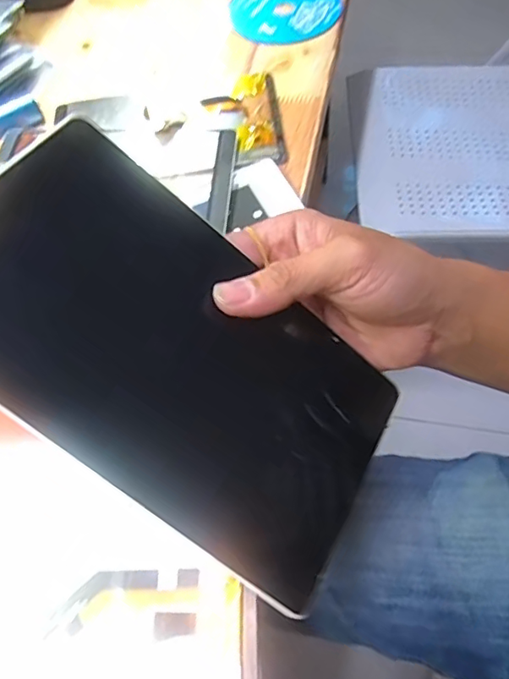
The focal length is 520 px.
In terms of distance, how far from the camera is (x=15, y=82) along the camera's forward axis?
47.3cm

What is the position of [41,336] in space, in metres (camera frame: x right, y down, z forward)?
(-0.083, -0.001, 0.204)

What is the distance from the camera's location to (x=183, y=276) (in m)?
0.239

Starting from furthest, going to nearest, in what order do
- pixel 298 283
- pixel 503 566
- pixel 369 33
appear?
1. pixel 369 33
2. pixel 503 566
3. pixel 298 283

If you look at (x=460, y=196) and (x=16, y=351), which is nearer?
(x=16, y=351)

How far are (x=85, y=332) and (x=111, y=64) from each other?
0.409 m

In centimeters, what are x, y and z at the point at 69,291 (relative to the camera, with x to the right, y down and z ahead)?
(-7.5, -2.0, 21.4)

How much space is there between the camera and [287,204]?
1.296ft

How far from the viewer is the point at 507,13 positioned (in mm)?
1650

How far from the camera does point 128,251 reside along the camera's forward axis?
22.9 centimetres

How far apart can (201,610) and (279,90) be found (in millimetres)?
416

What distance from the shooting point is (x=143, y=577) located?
270 mm

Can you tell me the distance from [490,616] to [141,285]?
357mm

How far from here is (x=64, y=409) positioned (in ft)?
0.656

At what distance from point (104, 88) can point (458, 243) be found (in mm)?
504

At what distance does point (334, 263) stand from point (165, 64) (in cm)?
38.7

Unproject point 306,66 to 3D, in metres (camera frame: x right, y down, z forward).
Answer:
(0.048, -0.253, 0.480)

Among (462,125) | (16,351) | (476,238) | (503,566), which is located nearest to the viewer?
(16,351)

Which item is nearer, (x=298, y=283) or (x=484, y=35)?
(x=298, y=283)

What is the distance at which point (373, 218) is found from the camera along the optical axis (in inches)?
28.73

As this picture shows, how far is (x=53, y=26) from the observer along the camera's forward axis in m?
0.534

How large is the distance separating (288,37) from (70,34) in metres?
0.222

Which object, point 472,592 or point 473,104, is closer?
point 472,592
